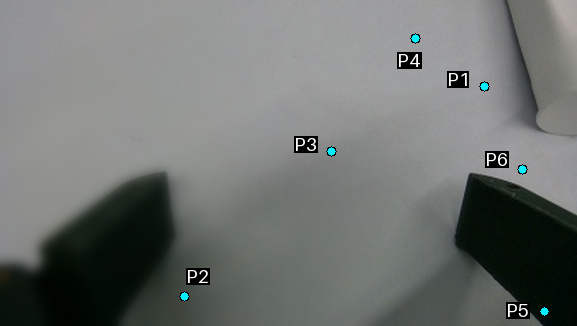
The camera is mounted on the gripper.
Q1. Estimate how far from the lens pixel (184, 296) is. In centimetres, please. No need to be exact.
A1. 10 cm

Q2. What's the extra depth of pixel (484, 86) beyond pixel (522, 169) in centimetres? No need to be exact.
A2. 2 cm

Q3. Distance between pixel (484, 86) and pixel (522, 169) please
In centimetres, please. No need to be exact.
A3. 4 cm

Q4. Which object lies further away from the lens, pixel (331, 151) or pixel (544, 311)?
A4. pixel (331, 151)

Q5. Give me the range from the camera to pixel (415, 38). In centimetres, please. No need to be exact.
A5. 14 cm

